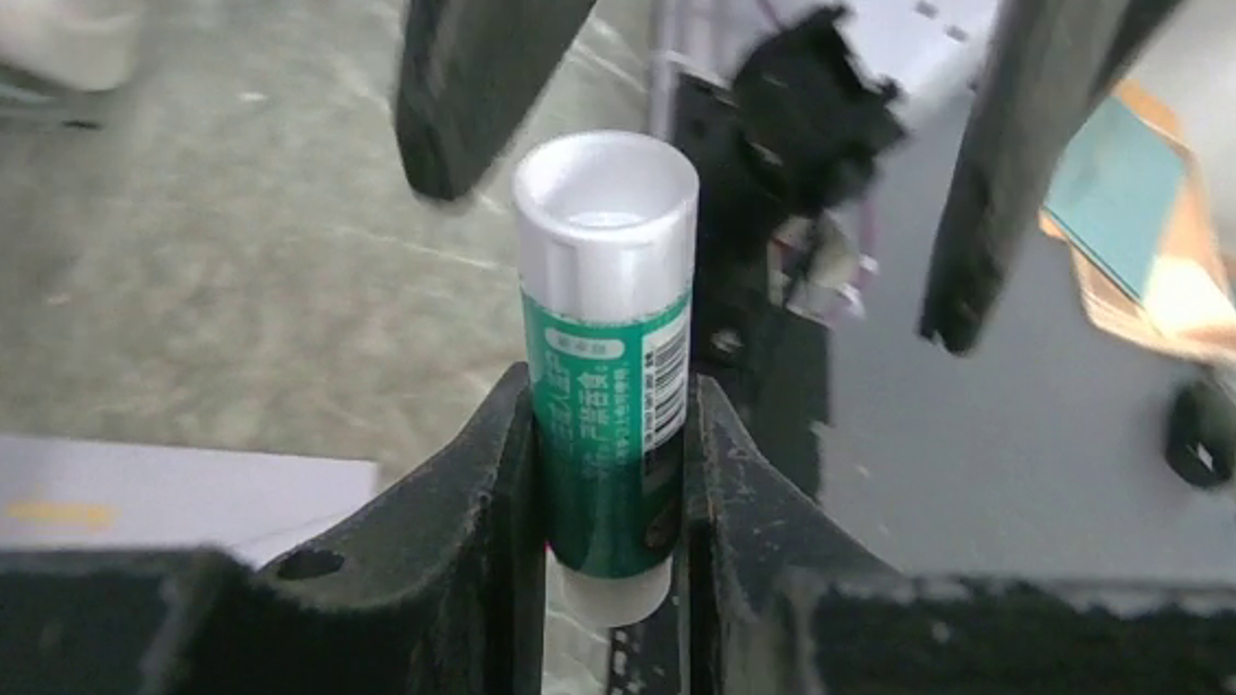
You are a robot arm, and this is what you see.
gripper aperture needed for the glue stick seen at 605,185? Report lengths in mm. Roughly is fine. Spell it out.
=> eighteen millimetres
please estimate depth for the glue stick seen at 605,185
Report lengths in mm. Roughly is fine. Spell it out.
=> ninety-seven millimetres
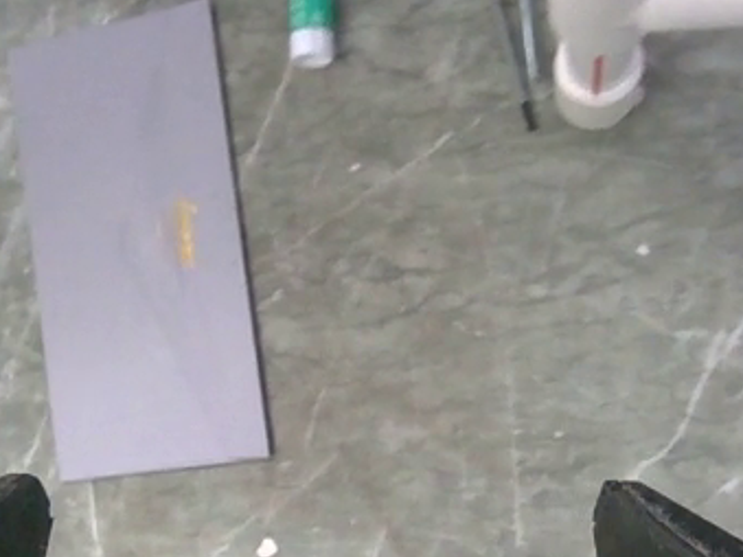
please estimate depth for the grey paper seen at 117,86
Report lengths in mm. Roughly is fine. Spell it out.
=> four hundred sixty-five millimetres
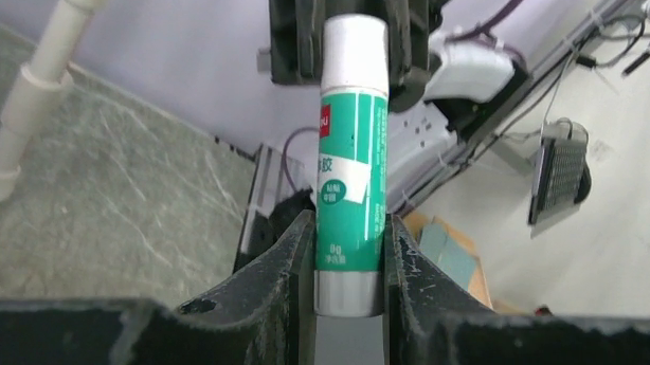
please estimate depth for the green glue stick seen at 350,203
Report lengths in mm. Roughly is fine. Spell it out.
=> one hundred seventeen millimetres
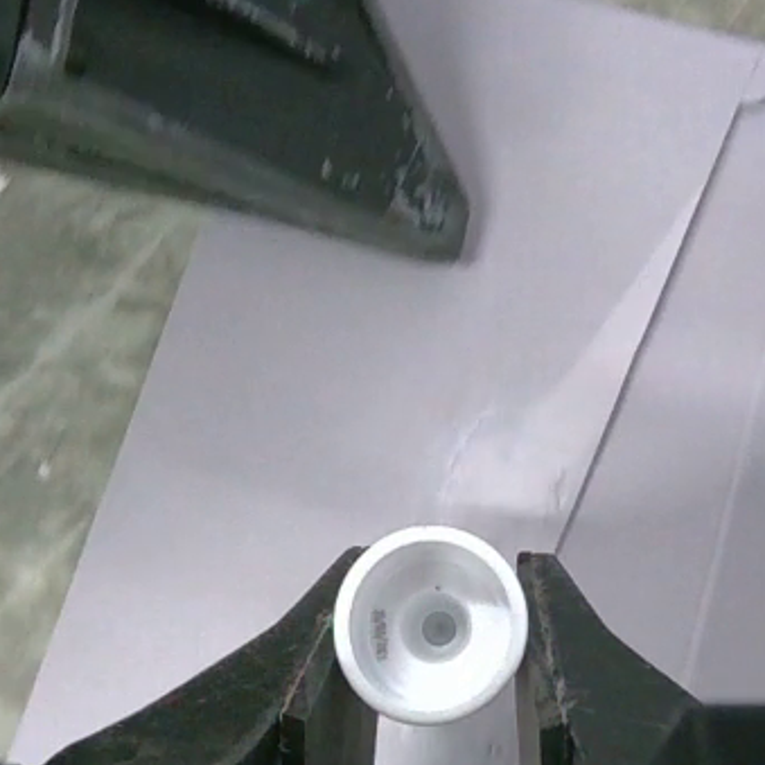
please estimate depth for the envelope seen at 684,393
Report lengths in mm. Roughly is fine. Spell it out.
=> one hundred seventy-nine millimetres
